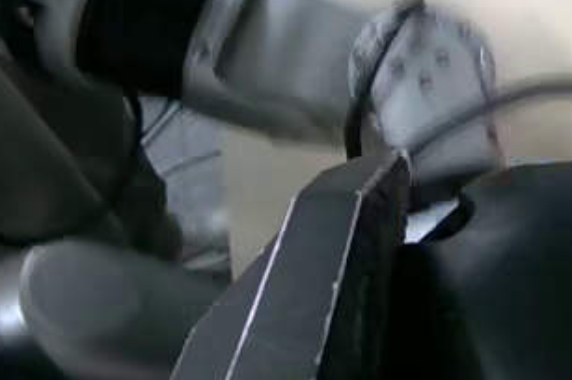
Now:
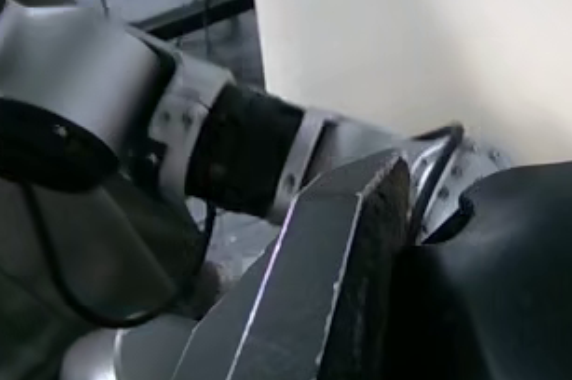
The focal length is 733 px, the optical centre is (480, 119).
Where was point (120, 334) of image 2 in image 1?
[28, 261]
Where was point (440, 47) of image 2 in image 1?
out of view
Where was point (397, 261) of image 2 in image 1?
on the gripper
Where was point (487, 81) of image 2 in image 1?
out of view
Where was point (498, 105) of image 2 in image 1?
[471, 7]
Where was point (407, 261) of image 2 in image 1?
on the gripper
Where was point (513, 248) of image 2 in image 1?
on the gripper
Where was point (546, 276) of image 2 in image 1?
on the gripper
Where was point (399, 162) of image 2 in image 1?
on the gripper
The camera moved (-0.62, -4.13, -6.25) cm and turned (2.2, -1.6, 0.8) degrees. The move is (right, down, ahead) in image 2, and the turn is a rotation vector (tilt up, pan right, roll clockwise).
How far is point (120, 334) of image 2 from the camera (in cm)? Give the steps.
Match in image 1: (28, 261)
Lens distortion: too large to triangulate
Estimated depth ≈ 48.2 cm
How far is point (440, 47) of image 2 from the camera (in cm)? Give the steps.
Match in image 1: out of view, so can't triangulate
Estimated depth ≈ 57.0 cm
